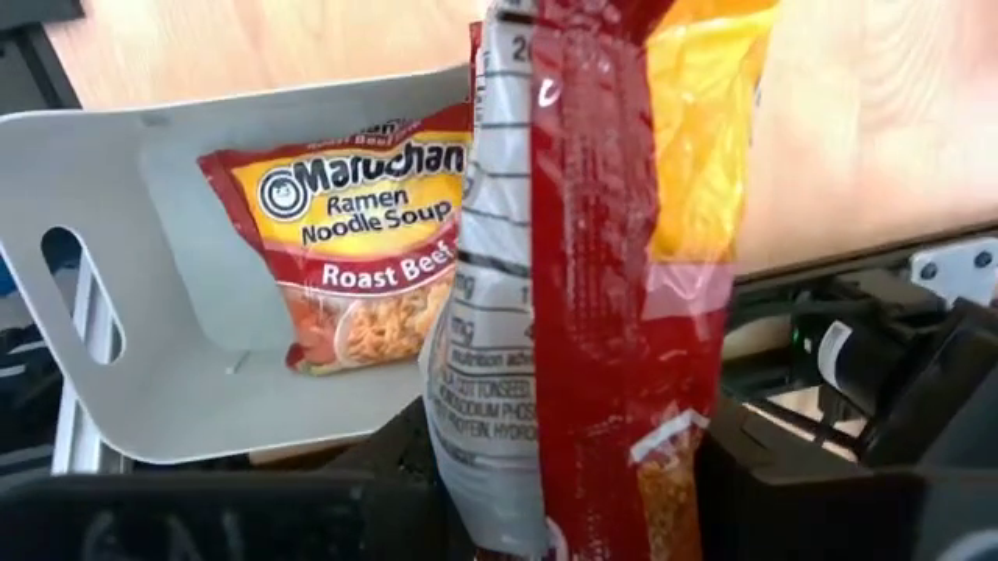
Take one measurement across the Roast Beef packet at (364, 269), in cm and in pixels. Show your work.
Real size ≈ 10.4 cm
Edge pixels: (337, 140), (385, 364)
Size in the image = √((385 − 337)² + (364 − 140)²) = 229 px
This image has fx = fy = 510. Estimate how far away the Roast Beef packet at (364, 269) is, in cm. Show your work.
Depth = focal length × real size ÷ size in the image = 510 × 10.4 ÷ 229 = 23.2 cm
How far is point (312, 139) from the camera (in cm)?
23.9
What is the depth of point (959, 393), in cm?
17.1
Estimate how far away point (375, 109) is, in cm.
23.5
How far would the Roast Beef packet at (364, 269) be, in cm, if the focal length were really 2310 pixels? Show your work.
Depth = focal length × real size ÷ size in the image = 2310 × 10.4 ÷ 229 = 104.9 cm
